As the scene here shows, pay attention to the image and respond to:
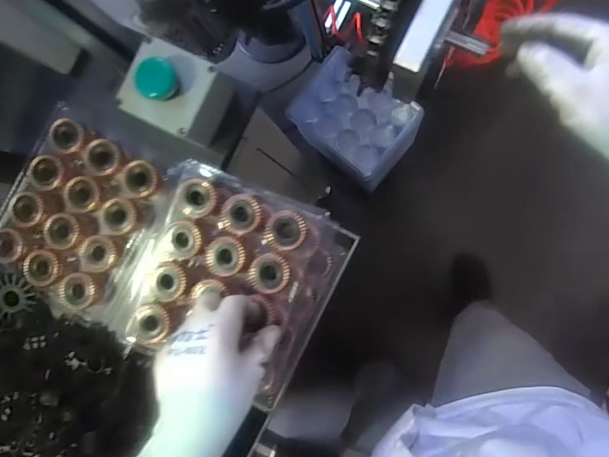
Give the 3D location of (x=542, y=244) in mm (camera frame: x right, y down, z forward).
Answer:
(716, 47, 1261)

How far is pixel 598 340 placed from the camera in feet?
3.880

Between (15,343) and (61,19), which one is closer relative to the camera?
(61,19)

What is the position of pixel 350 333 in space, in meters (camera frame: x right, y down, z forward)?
(0.162, 0.360, 1.482)

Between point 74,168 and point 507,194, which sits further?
point 507,194

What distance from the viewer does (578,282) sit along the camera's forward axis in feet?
3.976

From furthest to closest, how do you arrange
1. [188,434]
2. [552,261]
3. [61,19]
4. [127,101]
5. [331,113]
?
1. [552,261]
2. [331,113]
3. [127,101]
4. [61,19]
5. [188,434]

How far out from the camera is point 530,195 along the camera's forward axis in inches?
49.37

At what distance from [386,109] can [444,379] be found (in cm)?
45.0

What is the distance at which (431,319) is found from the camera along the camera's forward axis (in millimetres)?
1453

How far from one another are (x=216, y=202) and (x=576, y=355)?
1244mm

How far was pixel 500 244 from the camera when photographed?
1313mm

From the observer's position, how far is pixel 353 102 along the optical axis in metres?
0.761

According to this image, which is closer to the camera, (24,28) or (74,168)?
(24,28)

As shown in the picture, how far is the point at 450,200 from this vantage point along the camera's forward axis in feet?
4.453

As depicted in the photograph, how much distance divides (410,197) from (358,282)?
1.113ft

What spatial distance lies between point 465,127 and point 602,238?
49.2 cm

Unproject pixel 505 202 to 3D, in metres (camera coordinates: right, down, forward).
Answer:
(0.620, -0.082, 1.291)

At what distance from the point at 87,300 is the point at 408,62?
40.0 cm

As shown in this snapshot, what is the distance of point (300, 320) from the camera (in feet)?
1.521

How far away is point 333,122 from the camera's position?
30.50 inches

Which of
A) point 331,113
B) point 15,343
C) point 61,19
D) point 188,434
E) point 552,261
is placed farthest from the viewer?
point 552,261

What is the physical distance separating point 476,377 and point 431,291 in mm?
870
